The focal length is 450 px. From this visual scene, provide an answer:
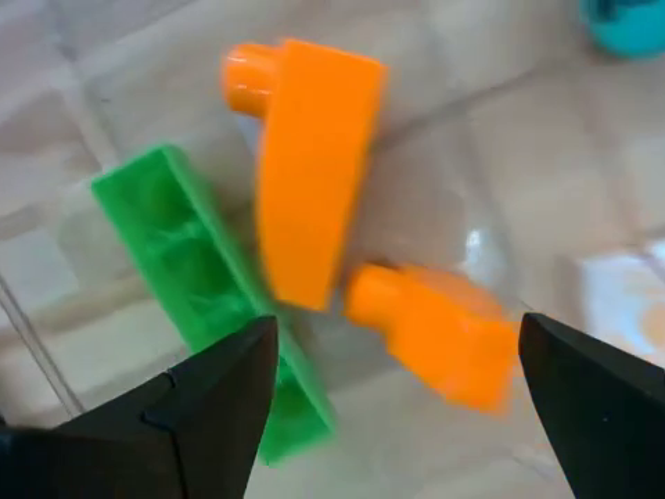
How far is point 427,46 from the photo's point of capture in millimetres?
190

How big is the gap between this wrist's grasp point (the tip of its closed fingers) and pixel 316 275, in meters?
0.066

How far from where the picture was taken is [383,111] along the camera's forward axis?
19.5cm

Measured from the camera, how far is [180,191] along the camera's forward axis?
0.569ft

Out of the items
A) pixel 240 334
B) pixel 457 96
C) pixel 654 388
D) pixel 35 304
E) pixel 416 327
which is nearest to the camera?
pixel 654 388

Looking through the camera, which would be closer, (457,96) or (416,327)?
(416,327)

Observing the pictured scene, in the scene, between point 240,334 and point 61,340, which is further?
point 61,340

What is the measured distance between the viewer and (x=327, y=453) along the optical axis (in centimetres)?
22.6

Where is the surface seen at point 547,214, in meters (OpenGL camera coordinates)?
(0.100, 0.016, -0.201)

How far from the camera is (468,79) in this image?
192mm

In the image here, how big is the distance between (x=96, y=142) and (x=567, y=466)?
21.0 centimetres

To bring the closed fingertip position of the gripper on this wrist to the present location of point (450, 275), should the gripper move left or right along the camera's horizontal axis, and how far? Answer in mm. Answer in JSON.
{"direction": "right", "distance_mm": 38}

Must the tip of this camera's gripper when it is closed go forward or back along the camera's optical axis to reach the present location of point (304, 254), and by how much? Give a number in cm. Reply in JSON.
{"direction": "forward", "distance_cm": 6.0}

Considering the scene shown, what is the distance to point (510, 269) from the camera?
0.675ft

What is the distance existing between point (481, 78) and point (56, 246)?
0.205 metres

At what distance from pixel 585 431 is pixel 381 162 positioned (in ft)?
0.470

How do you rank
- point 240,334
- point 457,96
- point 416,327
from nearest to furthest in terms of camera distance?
1. point 240,334
2. point 416,327
3. point 457,96

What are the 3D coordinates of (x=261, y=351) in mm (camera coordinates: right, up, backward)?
(-14, -21, -92)

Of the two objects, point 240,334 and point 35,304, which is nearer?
point 240,334

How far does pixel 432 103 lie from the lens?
19.4 cm

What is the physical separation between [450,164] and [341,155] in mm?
62

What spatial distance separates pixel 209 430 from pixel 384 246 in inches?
5.71

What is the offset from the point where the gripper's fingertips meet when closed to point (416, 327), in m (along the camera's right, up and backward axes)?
(0.014, -0.009, -0.058)

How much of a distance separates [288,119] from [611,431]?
133 millimetres

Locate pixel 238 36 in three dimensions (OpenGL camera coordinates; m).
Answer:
(-0.039, 0.090, -0.192)

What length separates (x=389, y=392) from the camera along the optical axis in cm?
21.9

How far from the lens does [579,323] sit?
0.208 metres
